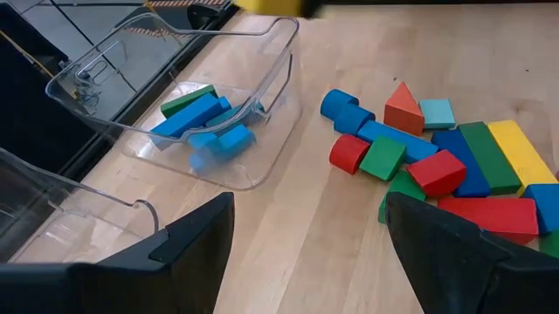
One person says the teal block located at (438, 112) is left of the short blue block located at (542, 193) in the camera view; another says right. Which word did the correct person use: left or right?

Left

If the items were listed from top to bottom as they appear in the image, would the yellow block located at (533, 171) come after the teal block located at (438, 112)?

Yes

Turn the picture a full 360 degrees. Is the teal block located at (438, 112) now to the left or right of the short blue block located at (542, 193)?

Left

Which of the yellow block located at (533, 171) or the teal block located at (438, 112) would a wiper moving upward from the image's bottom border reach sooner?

The yellow block

